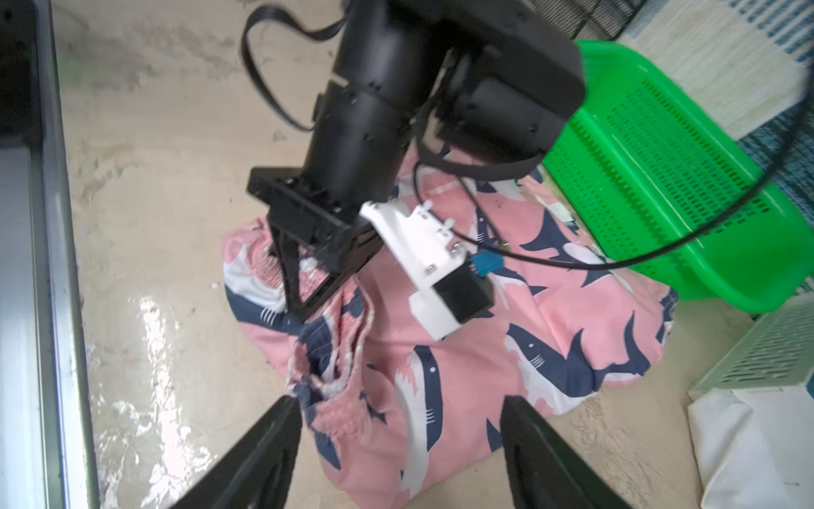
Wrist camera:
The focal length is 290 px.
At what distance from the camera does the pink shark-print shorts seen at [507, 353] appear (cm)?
25.9 cm
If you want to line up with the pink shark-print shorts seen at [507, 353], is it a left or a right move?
right
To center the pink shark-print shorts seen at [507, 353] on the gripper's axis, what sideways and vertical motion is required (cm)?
9.3 cm right, 10.4 cm down
